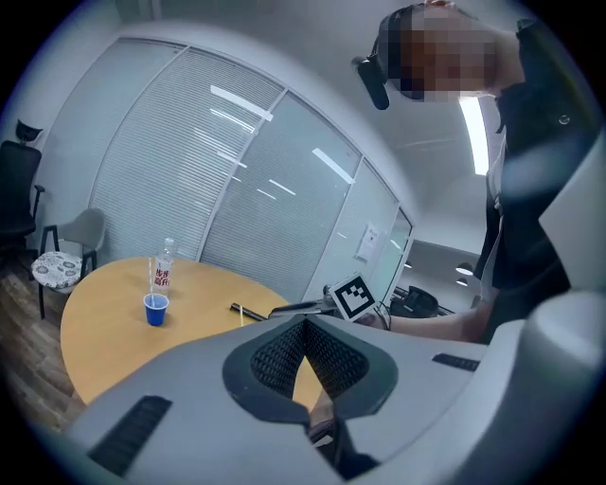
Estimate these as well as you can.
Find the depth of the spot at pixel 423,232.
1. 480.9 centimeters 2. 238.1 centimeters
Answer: 2
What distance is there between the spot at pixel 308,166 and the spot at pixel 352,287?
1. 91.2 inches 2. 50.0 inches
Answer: 2
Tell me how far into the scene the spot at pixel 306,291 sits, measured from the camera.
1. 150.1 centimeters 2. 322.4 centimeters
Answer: 1
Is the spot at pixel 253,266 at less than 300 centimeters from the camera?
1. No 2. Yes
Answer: 2
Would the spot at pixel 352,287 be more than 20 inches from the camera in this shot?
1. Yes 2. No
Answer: 2
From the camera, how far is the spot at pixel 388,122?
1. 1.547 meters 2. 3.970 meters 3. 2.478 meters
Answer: 1
